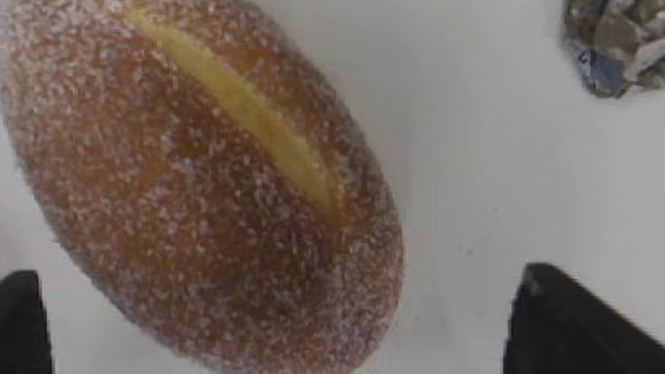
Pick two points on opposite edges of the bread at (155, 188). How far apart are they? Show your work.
True size ≈ 5.8 cm
Edges: (76, 261), (302, 56)
Size in the image = √((302 - 76)² + (261 - 56)²) = 305 px
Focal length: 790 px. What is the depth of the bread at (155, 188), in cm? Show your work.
Distance from the camera = focal length × true size / size in the image = 790 × 5.8 / 305 = 15.0 cm
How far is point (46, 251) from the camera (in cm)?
20.7
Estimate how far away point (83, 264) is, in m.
0.151
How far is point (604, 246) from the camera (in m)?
0.207
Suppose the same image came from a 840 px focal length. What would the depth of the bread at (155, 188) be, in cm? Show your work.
Distance from the camera = focal length × true size / size in the image = 840 × 5.8 / 305 = 16.0 cm
